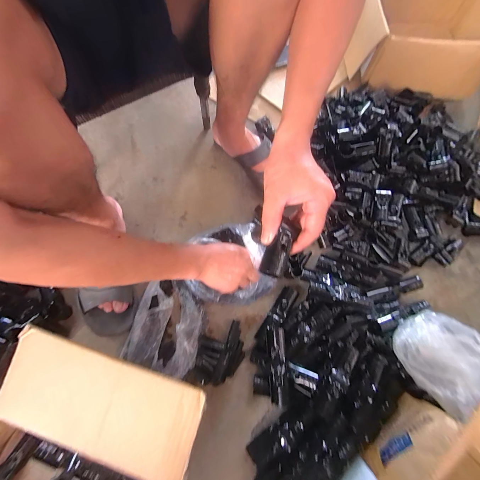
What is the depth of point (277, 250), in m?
0.296
